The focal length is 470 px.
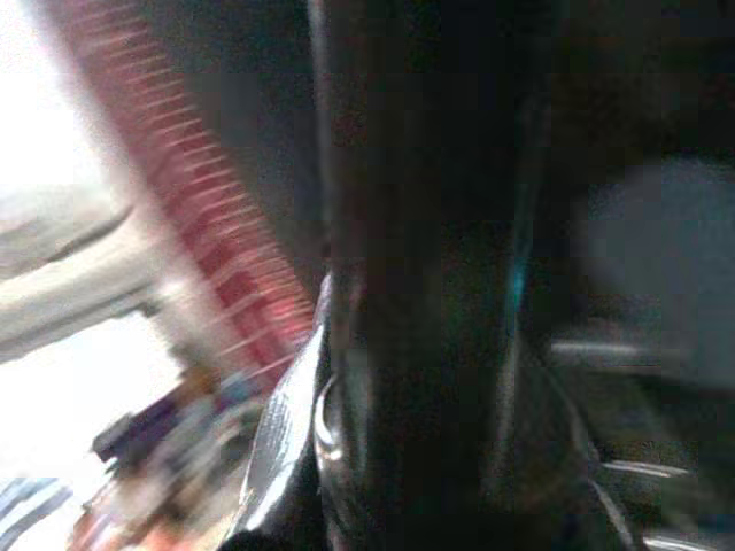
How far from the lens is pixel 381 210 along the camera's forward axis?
0.200 ft

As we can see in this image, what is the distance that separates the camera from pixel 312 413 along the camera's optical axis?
63mm

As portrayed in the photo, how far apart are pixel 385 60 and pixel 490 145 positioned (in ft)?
0.054

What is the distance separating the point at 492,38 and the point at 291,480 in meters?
0.060

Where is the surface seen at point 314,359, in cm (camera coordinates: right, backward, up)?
(-0.8, -6.8, -1.3)

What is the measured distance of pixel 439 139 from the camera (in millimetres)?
58

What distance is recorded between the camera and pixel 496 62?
0.055m

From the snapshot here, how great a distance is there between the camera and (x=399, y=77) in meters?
0.057

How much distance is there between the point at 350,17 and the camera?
0.059 m

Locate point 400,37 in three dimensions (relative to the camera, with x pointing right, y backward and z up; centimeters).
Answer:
(0.3, -5.5, 2.8)

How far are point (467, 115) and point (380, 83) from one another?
0.038 feet

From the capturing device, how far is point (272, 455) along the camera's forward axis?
0.062 m

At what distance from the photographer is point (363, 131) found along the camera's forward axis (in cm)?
6.0

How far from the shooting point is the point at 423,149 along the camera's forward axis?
58mm

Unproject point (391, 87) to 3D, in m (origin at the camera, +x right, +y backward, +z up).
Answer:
(0.002, -0.057, 0.023)
